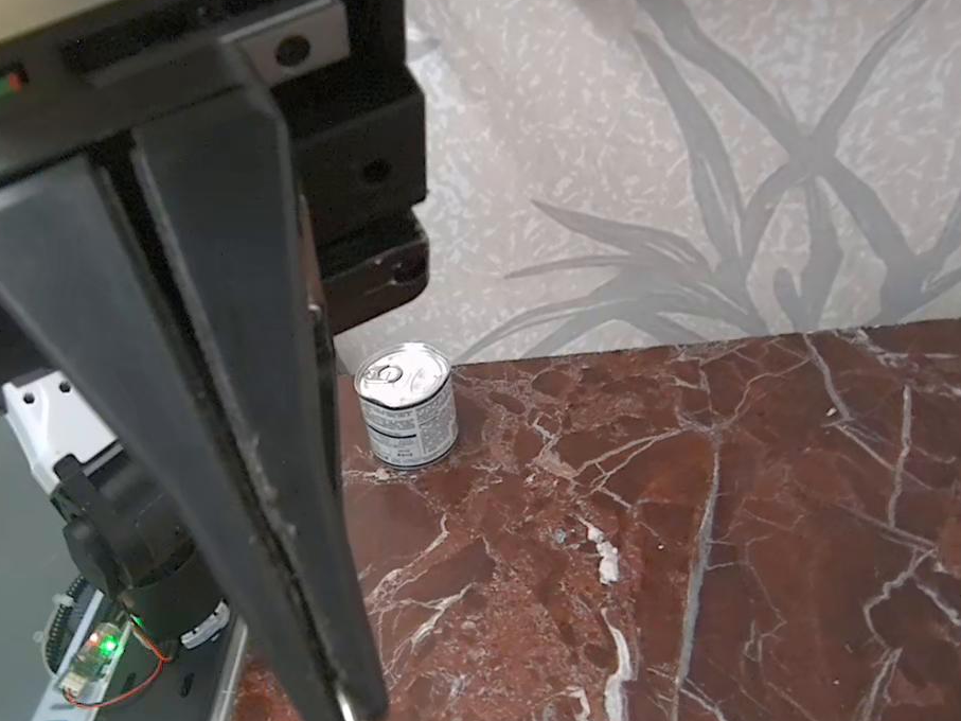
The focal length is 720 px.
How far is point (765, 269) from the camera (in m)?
0.648
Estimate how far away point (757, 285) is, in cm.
65.8
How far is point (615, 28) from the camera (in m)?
0.550
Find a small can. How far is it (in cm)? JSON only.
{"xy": [406, 380], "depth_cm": 55.3}
